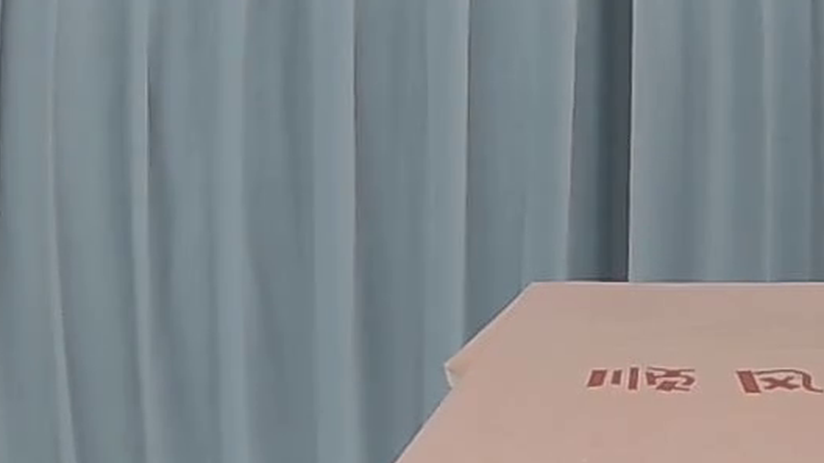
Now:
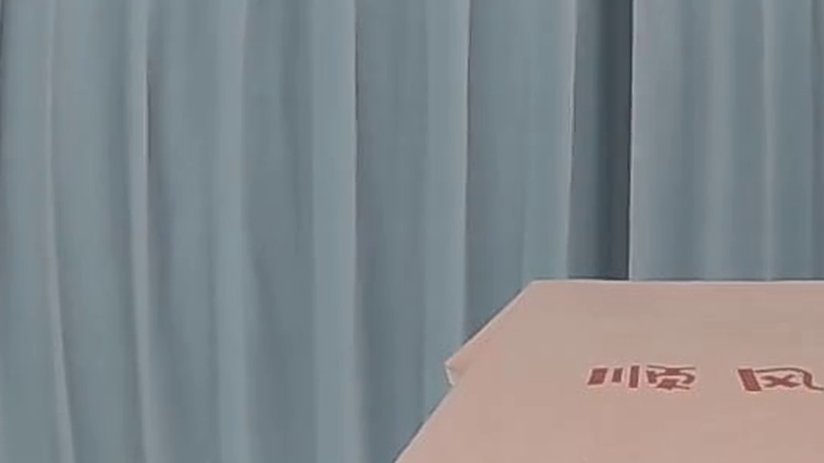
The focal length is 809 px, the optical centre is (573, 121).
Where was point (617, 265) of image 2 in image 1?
[616, 267]
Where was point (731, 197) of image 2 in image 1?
[730, 199]
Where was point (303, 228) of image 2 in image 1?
[303, 230]
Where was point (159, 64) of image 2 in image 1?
[159, 66]
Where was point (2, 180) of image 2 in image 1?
[2, 181]
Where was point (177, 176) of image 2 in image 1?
[176, 178]
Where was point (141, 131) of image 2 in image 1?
[141, 133]
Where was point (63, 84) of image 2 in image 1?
[63, 86]
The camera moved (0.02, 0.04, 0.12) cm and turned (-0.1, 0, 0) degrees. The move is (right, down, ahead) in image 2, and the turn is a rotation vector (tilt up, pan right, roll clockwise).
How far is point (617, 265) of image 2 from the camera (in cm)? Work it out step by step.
Same point in image 1: (616, 267)
Lens distortion: small
Without the rotation = (616, 267) rotated by (0.1, 0, 0) degrees = (616, 266)
Disparity in x = 616 - 617 = -1 px, too small to triangulate
Depth ≈ 128.8 cm
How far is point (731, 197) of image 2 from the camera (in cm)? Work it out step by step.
Same point in image 1: (730, 199)
Lens distortion: small
Without the rotation = (730, 199) rotated by (0.1, 0, 0) degrees = (730, 198)
Disparity in x = 730 - 731 = -1 px, too small to triangulate
Depth ≈ 125.9 cm
